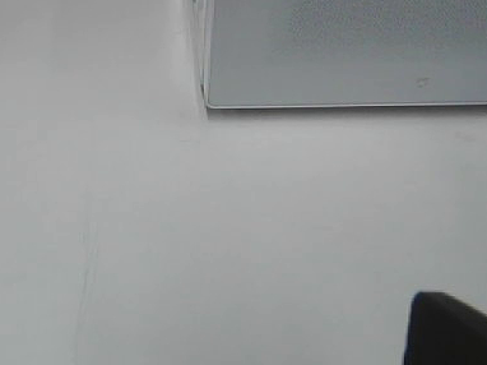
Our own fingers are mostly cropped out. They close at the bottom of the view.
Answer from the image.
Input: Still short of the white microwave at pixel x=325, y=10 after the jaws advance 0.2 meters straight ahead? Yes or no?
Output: yes
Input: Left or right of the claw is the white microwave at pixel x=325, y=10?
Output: right
